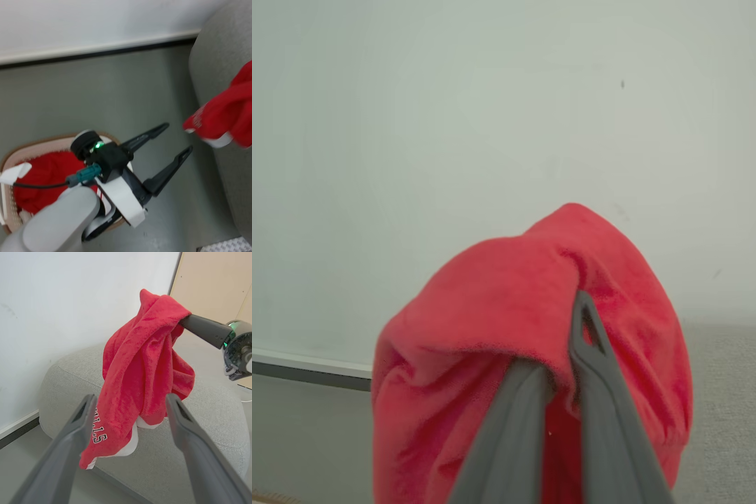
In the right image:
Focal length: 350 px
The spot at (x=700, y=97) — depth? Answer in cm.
39.0
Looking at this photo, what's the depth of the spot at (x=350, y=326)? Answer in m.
0.681
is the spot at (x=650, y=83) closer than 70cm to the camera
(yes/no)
yes
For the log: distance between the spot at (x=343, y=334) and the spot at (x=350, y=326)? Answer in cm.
2.9
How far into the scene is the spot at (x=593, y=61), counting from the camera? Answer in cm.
41.2
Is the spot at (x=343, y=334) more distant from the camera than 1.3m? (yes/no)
no
